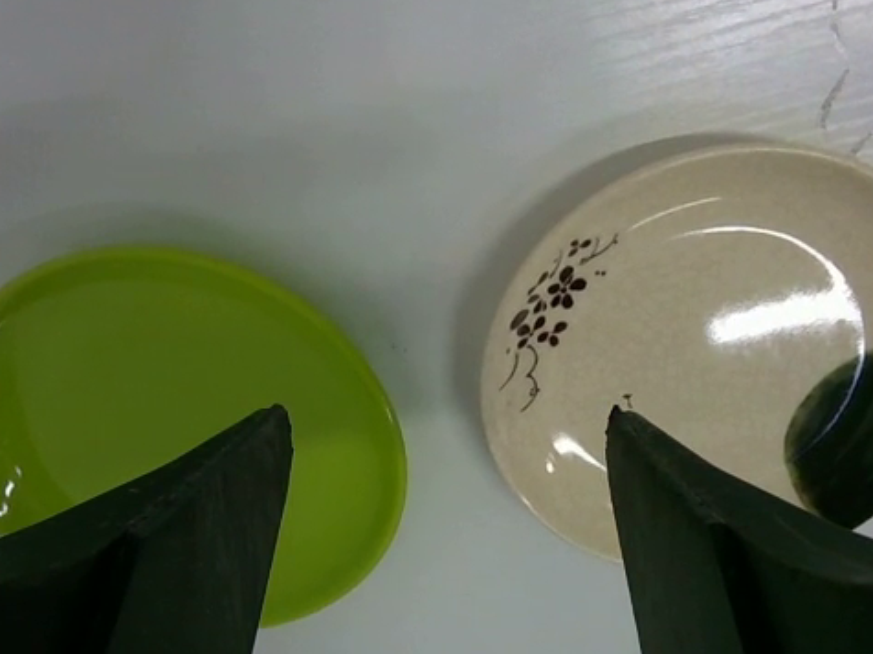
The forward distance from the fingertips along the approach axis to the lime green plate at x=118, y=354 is 0.063 metres.
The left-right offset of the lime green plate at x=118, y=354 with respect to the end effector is 0.109 metres to the left.
